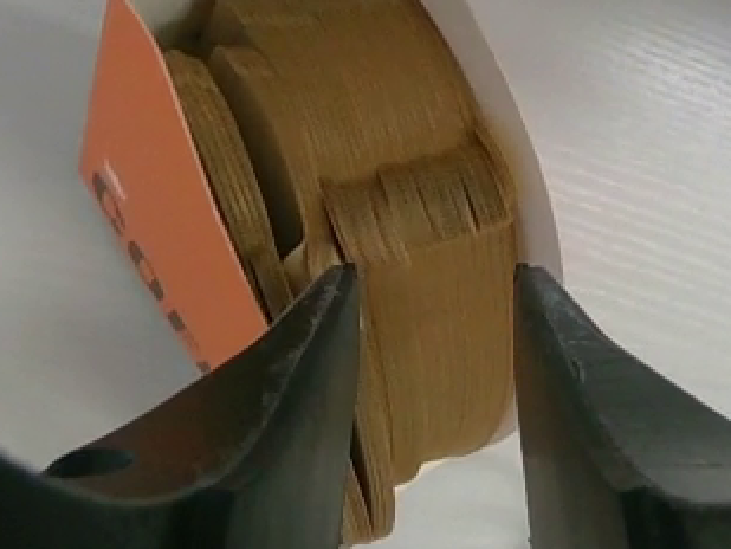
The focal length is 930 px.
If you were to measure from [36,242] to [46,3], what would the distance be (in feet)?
0.226

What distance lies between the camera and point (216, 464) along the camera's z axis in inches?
2.94

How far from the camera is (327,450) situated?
105 millimetres

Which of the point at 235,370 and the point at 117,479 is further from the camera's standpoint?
the point at 235,370

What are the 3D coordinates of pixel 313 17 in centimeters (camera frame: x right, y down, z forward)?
(-1.0, -5.0, 17.6)

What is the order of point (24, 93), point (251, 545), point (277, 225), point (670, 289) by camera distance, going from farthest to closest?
point (670, 289) → point (24, 93) → point (277, 225) → point (251, 545)

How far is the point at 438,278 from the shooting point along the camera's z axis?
184 mm

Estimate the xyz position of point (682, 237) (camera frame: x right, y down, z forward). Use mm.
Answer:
(104, -12, 293)

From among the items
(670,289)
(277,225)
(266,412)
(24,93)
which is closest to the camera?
(266,412)

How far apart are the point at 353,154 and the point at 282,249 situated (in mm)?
22

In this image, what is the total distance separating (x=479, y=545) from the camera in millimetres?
299

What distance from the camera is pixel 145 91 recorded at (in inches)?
6.79

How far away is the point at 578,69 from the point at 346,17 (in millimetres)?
128

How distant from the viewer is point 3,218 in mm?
273

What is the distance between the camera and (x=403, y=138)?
17.9 centimetres

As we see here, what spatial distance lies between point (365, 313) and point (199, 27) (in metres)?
0.066

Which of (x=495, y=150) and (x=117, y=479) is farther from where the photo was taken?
(x=495, y=150)

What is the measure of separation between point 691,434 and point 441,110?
0.370ft

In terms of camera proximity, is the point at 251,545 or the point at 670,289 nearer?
the point at 251,545

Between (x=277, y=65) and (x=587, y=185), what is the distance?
0.146 metres

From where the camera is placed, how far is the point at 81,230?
275mm

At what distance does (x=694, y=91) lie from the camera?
0.286 m

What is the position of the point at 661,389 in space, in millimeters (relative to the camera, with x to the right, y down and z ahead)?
(30, 12, 93)
